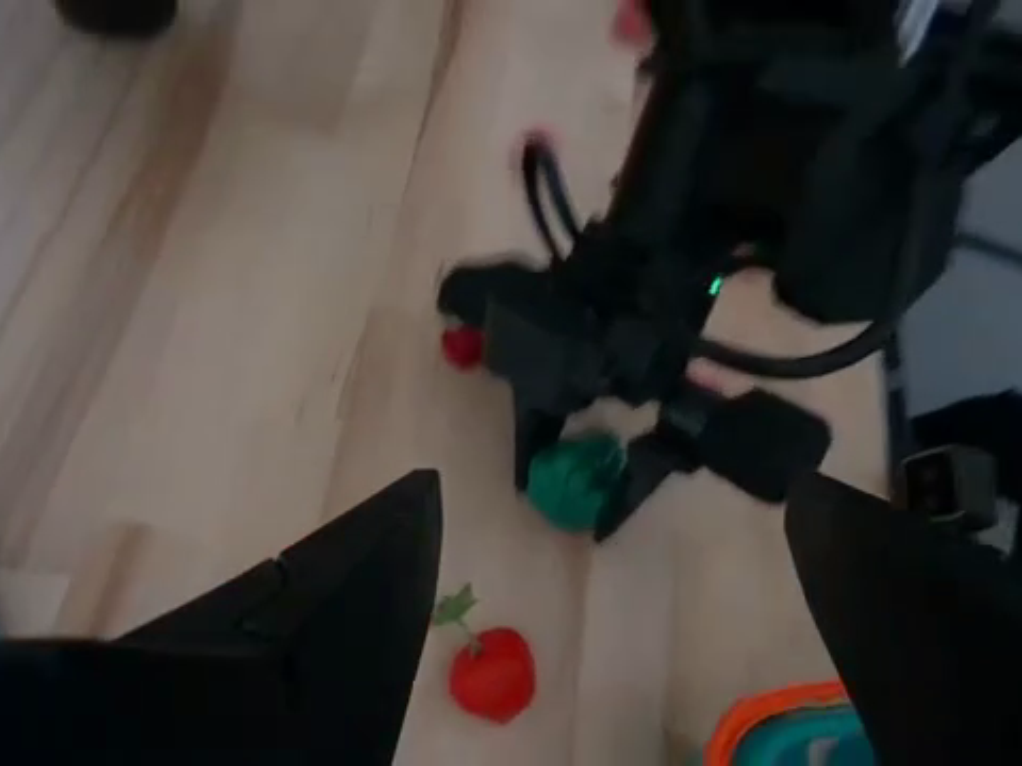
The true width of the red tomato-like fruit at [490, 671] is 0.038 m.
